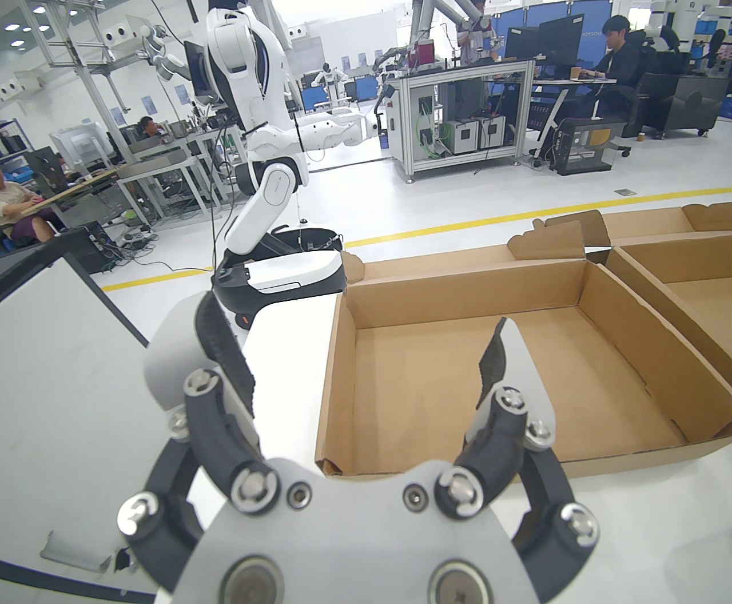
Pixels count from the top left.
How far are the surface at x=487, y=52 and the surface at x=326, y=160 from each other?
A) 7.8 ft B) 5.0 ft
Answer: A
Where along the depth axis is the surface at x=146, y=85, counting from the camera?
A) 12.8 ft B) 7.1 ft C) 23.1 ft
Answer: A
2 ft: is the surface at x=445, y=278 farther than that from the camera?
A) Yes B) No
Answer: B
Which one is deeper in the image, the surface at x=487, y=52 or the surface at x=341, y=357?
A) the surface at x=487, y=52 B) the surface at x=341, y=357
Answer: A
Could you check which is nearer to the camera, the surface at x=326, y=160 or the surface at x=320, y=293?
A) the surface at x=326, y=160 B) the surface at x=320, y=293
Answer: B
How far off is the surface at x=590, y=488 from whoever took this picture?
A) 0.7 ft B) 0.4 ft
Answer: A
